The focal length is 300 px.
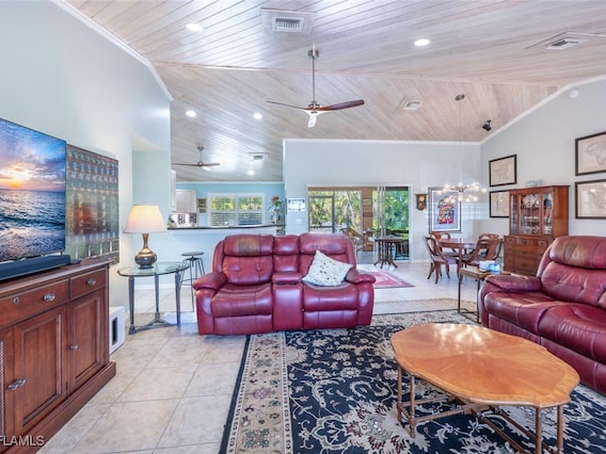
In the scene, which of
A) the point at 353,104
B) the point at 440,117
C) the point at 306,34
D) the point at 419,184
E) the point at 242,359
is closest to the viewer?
the point at 242,359

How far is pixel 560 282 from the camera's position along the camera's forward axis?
2.75m

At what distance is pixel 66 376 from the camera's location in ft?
6.23

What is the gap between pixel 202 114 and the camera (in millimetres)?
6251

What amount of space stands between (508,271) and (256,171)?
7700 millimetres

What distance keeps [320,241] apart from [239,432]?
7.85 feet

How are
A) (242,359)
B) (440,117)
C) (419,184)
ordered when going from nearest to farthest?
(242,359) < (440,117) < (419,184)

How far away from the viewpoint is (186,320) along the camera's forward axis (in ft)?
12.1

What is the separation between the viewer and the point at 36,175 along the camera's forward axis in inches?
78.1

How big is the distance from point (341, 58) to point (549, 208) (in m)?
4.81

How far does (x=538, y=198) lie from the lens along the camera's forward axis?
18.4 feet

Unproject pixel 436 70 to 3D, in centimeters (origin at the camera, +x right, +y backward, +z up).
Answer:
(198, -431, 231)

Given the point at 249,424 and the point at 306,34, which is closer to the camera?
the point at 249,424

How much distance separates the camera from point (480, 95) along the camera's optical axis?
548cm

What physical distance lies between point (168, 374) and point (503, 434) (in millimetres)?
2350

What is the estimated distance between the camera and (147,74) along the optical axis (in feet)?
14.1

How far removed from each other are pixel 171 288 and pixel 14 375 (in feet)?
12.3

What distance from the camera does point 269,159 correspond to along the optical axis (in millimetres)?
8954

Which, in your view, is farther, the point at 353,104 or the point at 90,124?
the point at 353,104

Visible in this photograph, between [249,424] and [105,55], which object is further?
[105,55]

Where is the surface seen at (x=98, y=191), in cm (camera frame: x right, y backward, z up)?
(-210, -312, 37)

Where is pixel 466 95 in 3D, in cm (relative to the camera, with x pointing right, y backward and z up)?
(307, -543, 246)

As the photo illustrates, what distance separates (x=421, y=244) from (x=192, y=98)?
6.20m
